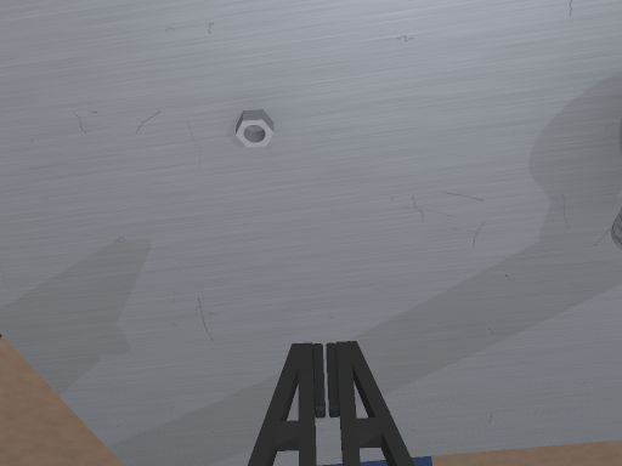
<question>How far in the gripper's pointing direction does the nut lie beyond the fingertips?</question>
<answer>11.3 cm</answer>
<question>How far in the gripper's pointing direction does the surface at (575, 405) lie beyond the fingertips?</question>
<answer>11.7 cm</answer>
<question>How far in the gripper's pointing direction does the surface at (78, 324) lie beyond the fingertips?</question>
<answer>11.5 cm</answer>
